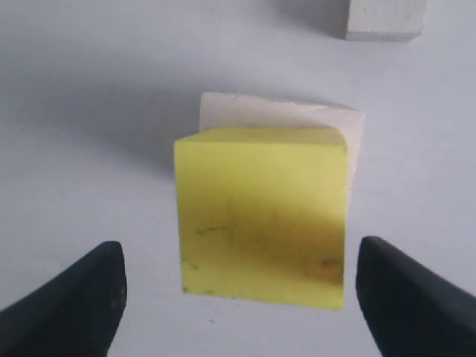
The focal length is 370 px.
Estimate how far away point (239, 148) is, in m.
0.126
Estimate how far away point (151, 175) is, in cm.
29.3
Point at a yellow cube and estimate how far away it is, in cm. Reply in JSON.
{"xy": [262, 193], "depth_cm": 12.6}
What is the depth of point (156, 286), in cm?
31.0
